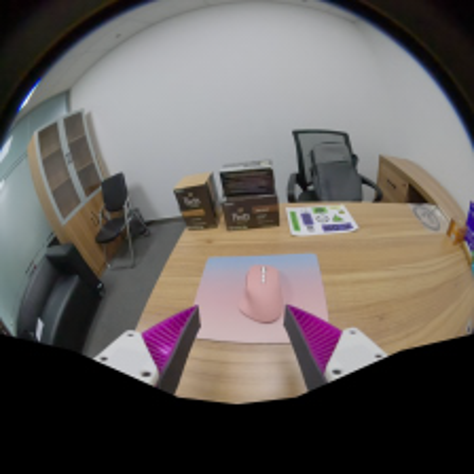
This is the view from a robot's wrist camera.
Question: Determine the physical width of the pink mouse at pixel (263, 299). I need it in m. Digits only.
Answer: 0.065

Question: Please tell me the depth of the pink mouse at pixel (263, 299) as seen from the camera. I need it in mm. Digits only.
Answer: 308

